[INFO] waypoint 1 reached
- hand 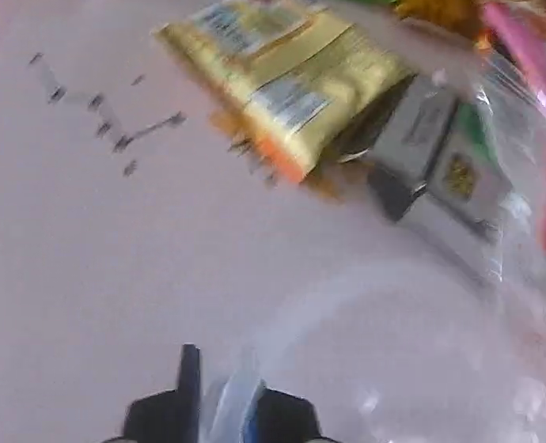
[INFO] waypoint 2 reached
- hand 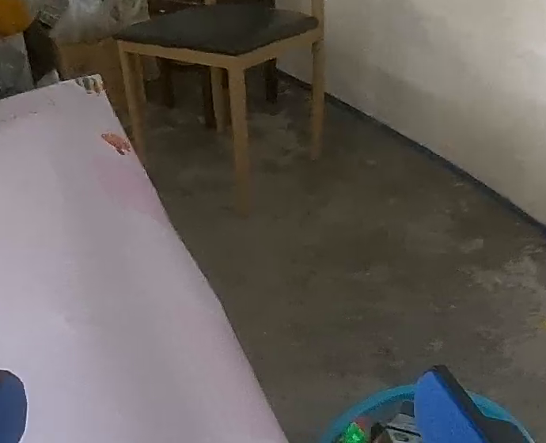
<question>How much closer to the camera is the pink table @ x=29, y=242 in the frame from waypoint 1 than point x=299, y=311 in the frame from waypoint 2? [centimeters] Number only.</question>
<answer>75.1</answer>
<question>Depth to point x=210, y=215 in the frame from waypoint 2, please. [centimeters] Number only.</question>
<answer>116.4</answer>
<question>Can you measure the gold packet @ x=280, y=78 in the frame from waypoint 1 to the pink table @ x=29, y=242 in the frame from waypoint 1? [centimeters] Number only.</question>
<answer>11.7</answer>
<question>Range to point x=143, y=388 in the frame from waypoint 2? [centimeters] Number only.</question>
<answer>21.0</answer>
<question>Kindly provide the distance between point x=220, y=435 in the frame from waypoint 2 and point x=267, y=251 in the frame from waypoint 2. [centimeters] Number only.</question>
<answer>85.0</answer>
